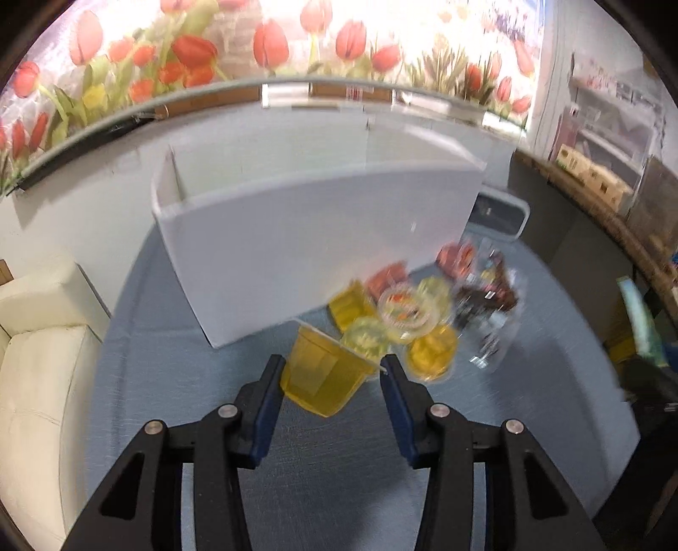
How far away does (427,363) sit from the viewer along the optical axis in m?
0.18

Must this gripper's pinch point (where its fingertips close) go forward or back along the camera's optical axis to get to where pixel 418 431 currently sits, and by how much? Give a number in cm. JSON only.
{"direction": "back", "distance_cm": 5.9}

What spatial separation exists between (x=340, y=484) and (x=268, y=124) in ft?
1.20

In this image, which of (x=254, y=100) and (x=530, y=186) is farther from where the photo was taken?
(x=530, y=186)

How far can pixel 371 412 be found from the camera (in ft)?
0.54

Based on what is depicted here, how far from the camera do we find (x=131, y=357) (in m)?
0.17

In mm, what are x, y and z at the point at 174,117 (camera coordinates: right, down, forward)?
(-311, -343, 348)

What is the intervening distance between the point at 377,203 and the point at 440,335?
0.344ft

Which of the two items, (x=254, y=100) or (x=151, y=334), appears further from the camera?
(x=254, y=100)

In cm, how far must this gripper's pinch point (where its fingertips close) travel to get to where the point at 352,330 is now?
5.4

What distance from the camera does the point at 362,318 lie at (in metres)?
0.19

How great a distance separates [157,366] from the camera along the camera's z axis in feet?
0.56

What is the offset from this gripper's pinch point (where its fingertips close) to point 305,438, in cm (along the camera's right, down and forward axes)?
(-1.9, 5.9, 1.9)

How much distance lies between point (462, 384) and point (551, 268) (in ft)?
4.38

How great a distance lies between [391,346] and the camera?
20.1 centimetres

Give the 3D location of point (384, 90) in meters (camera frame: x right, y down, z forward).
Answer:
(0.132, -0.544, 0.533)

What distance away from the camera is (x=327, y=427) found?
0.16 m

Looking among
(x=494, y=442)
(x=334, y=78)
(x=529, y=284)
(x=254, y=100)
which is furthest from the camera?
(x=254, y=100)

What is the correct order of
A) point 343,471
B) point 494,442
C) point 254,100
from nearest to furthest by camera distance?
point 494,442 < point 343,471 < point 254,100

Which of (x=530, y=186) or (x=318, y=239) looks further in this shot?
(x=530, y=186)

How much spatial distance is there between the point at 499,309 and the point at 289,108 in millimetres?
467

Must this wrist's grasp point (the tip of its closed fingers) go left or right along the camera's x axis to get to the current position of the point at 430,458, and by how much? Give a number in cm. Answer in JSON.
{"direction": "right", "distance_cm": 3.0}

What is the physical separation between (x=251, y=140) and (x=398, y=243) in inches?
8.65

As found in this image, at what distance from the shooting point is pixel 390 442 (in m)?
0.15

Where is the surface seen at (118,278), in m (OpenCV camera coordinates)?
(-0.583, -0.041, 0.521)

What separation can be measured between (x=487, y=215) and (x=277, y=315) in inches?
12.97

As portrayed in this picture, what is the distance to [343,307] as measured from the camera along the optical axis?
198 mm
